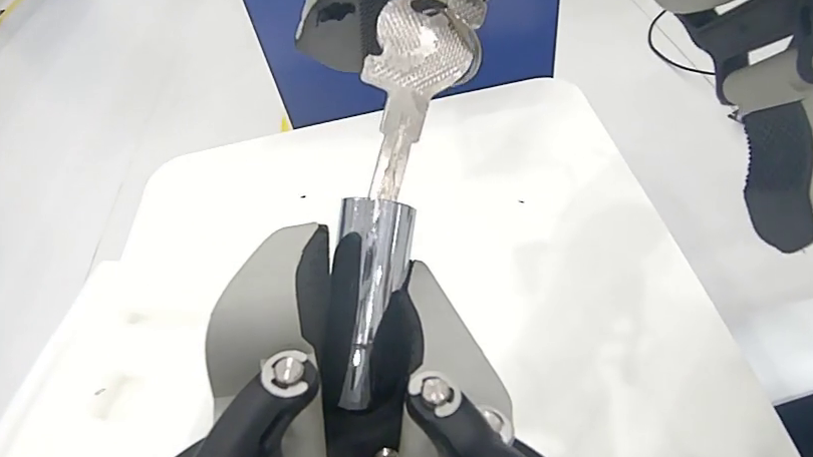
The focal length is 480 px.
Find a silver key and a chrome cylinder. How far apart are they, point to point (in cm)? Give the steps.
Silver key: at (428, 28), depth ≈ 11.9 cm
Chrome cylinder: at (383, 222), depth ≈ 11.2 cm
Difference in the image plane ≈ 5.1 cm
Depth difference = 11.9 - 11.2 = 0.7 cm
Distance = √(difference in the image plane² + depth difference²) = √(5.1² + 0.7²) = 5.1 cm
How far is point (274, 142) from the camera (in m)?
0.68
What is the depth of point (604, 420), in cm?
35.7
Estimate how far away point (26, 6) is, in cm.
350.4
